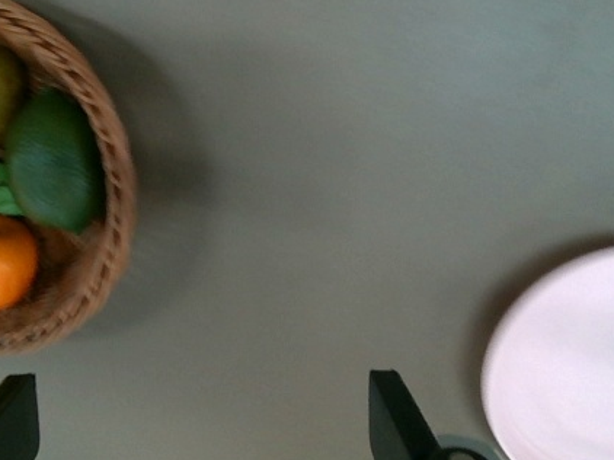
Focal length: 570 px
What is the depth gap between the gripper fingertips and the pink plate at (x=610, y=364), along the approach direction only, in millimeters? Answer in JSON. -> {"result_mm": 204}
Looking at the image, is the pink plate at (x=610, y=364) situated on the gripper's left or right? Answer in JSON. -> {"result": "right"}
